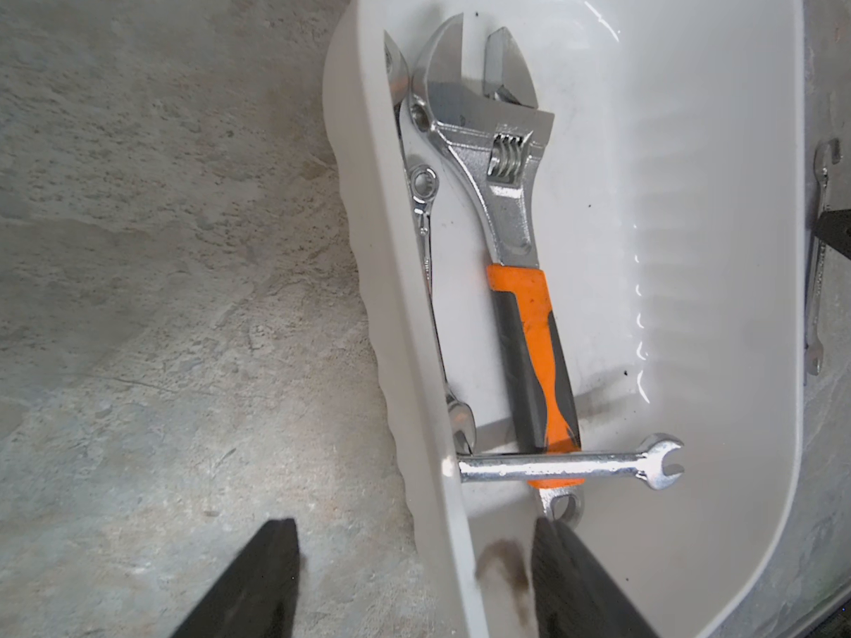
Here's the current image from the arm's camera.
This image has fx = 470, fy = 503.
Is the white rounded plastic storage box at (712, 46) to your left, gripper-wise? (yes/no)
no

